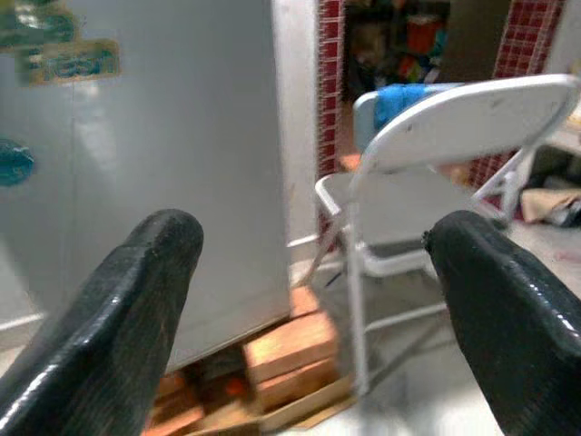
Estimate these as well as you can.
(1) Say the depth of the surface at <74, 116>. Answer in a sentence.
Solution: Measured from the camera, the surface at <74, 116> is 49.1 cm away.
(2) From the camera's point of view, is the surface at <309, 79> or the surface at <501, 328> farther away? Answer in a sentence.
Solution: Of the surface at <501, 328> and the surface at <309, 79>, the more distant from the viewpoint is the surface at <309, 79>.
(3) What distance separates the surface at <87, 148> from the camera? Answer in a sentence.
Solution: In this image, the depth of the surface at <87, 148> is roughly 51.6 cm.
(4) Which sits further from the lens, the surface at <181, 235> or the surface at <294, 34>? Answer in a sentence.
Solution: Comparing the surface at <181, 235> and the surface at <294, 34>, the more distant object is the surface at <294, 34>.
(5) Let me know the depth of the surface at <318, 74>. Answer in a sentence.
Solution: The image puts the surface at <318, 74> at a depth of 107.3 cm.
